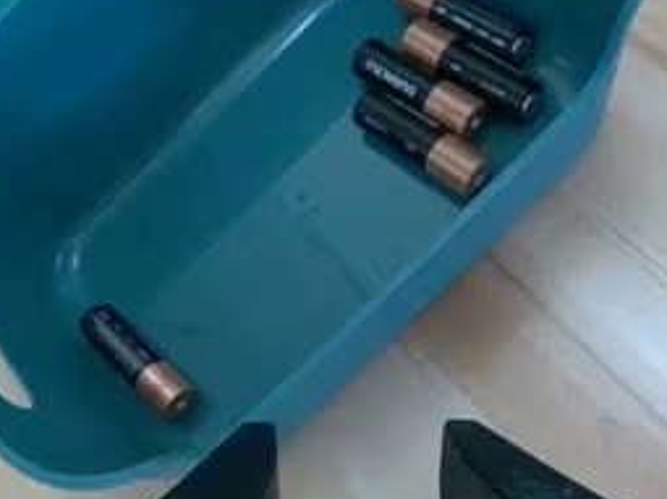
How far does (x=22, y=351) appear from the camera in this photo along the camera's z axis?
0.822 feet

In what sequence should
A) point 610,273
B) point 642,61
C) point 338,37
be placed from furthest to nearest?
1. point 338,37
2. point 642,61
3. point 610,273

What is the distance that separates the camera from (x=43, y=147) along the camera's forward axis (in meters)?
0.281

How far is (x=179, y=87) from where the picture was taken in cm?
30.1

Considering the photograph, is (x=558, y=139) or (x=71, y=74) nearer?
(x=558, y=139)

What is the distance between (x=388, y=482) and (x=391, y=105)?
0.118 meters

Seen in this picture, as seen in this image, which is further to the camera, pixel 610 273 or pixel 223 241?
pixel 223 241

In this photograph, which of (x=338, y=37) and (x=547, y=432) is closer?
(x=547, y=432)

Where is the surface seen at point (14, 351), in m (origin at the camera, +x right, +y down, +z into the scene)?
(-0.096, 0.031, 0.247)

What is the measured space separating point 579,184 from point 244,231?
10.7 centimetres

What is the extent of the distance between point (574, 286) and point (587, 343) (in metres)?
0.018

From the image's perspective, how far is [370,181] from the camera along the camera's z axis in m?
0.279

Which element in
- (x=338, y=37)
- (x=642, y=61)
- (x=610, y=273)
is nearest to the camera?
(x=610, y=273)

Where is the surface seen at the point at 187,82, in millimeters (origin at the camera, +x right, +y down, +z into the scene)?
(-52, -59, 302)

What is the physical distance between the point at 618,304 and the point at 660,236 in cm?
2.3

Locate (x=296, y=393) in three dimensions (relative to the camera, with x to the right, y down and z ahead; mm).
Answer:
(-10, 37, 213)

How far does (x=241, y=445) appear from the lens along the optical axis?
9.5 cm

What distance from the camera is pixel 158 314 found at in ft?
0.932

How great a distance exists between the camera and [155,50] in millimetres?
289

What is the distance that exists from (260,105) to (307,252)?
0.200 ft

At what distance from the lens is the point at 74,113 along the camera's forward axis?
281 mm

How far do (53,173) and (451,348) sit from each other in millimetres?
146

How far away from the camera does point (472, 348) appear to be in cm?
25.2
